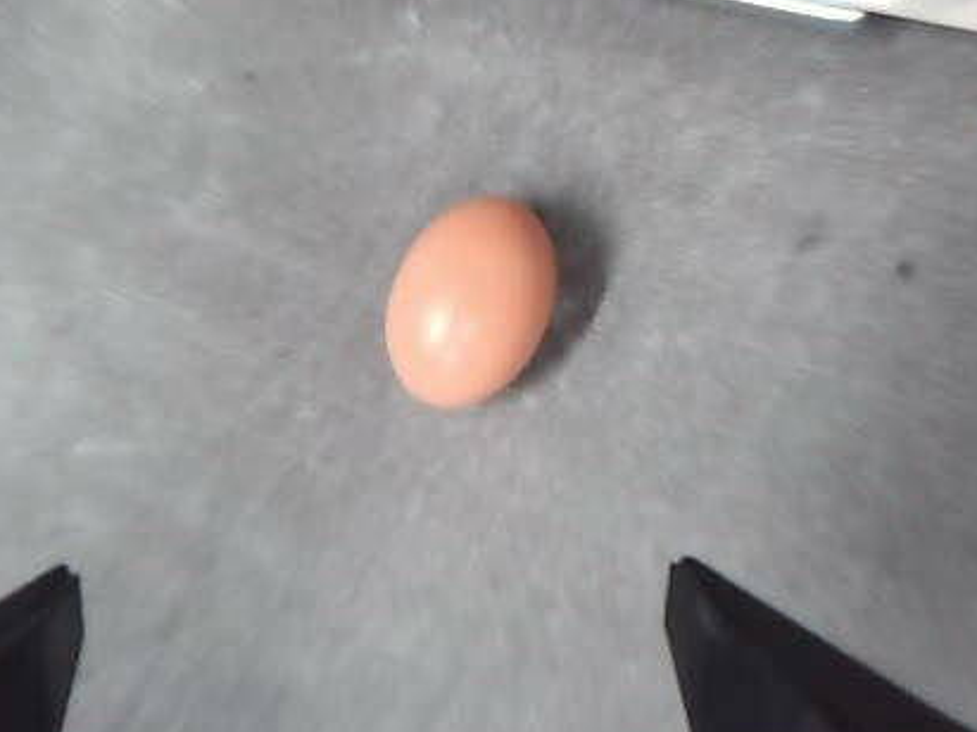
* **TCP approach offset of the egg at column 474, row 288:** 16.0 centimeters
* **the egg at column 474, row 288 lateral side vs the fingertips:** right
